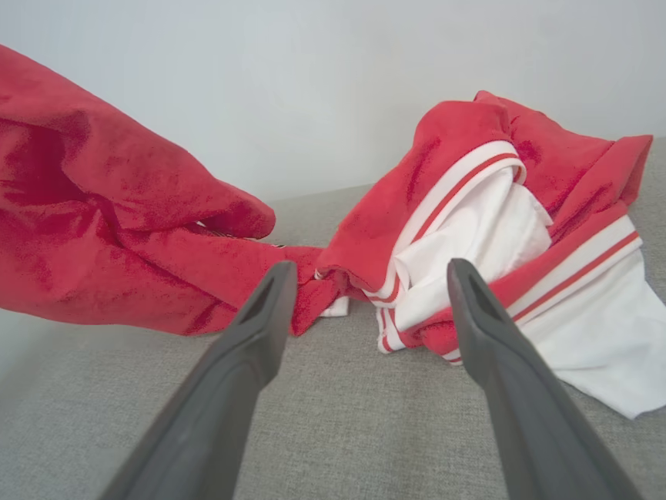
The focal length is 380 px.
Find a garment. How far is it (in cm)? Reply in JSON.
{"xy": [65, 216], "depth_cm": 24.7}
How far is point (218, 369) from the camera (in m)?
0.075
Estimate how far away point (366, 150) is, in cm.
60.6
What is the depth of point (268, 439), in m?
0.208
